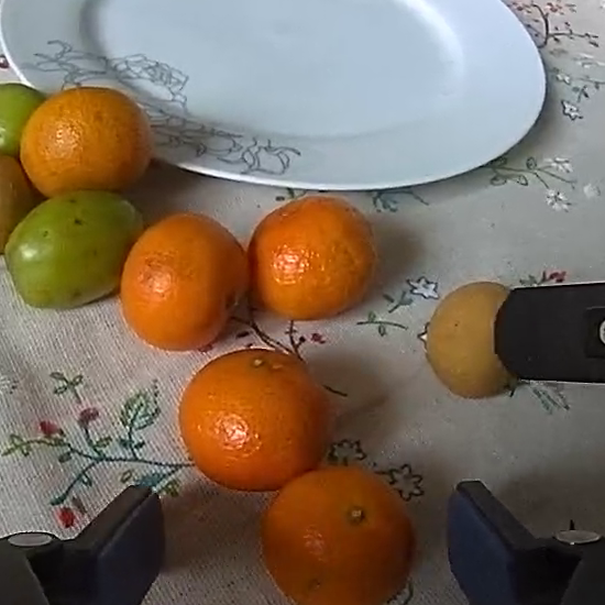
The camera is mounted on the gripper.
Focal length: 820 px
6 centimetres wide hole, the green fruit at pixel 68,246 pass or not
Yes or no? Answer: yes
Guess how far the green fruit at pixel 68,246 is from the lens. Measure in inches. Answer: 8 inches
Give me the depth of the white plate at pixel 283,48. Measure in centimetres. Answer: 30 centimetres
